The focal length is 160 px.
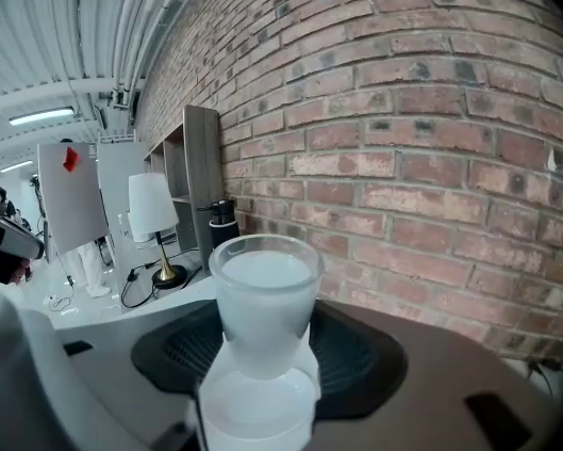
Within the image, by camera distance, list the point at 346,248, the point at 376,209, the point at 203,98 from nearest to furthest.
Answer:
the point at 376,209
the point at 346,248
the point at 203,98

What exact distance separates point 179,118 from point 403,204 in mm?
1113

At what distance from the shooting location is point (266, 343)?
0.245 feet

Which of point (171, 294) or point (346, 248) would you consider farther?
point (171, 294)

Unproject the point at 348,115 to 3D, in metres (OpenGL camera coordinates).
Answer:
(0.135, 0.212, -0.270)

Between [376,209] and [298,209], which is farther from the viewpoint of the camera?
[298,209]

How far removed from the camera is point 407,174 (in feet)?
0.788

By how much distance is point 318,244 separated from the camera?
1.288ft

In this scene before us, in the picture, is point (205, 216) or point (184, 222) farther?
point (184, 222)

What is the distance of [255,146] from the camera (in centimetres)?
43.7

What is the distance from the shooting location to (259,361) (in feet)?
0.262

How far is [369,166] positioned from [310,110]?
0.587ft

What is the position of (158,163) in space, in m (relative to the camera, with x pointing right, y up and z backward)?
(-0.735, 0.375, -0.768)

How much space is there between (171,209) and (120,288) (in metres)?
0.378

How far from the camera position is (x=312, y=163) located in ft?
1.143

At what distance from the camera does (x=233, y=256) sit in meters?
0.088

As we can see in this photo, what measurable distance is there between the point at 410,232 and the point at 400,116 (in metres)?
0.206

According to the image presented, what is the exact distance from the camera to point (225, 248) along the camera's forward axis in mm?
85

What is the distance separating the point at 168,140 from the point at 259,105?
47.1 cm

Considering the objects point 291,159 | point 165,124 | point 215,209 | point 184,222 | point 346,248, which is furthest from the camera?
point 165,124

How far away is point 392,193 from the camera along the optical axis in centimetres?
26.6

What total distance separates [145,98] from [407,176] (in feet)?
9.240

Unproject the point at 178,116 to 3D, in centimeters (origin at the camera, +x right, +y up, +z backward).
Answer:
(-60.5, 65.8, -73.7)
